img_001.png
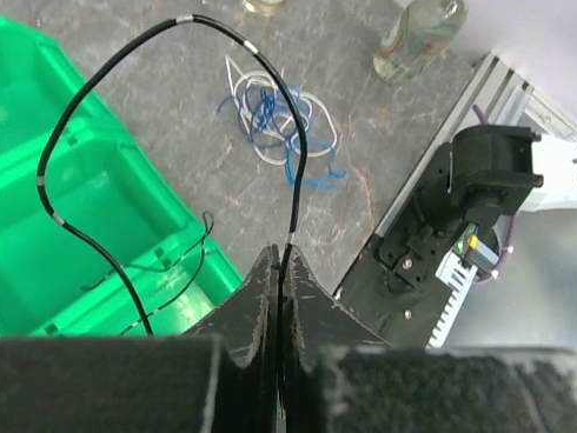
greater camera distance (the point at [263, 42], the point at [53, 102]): the point at [263, 42]
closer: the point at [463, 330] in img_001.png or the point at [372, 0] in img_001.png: the point at [463, 330] in img_001.png
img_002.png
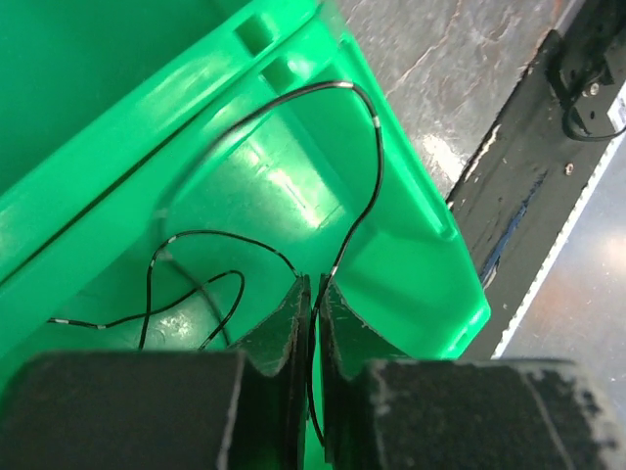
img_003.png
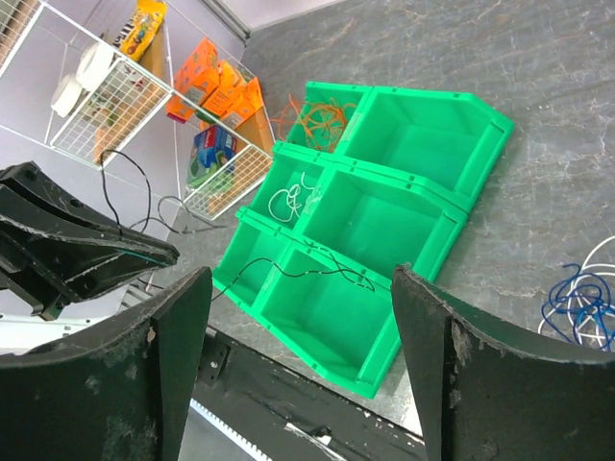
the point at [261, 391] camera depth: 554mm
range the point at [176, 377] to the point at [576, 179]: 453mm
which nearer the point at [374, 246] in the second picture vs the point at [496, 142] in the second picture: the point at [374, 246] in the second picture
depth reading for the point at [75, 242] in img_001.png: 407mm
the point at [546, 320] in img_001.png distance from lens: 558mm
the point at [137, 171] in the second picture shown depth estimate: 78mm
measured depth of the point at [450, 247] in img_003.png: 433mm
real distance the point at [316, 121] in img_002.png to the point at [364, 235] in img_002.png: 66mm
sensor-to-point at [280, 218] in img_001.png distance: 485mm
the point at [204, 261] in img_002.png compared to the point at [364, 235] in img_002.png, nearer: the point at [204, 261] in img_002.png
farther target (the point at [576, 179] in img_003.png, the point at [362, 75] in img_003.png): the point at [362, 75] in img_003.png
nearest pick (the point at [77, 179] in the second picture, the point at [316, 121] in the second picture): the point at [77, 179] in the second picture
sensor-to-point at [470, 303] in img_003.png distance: 425mm
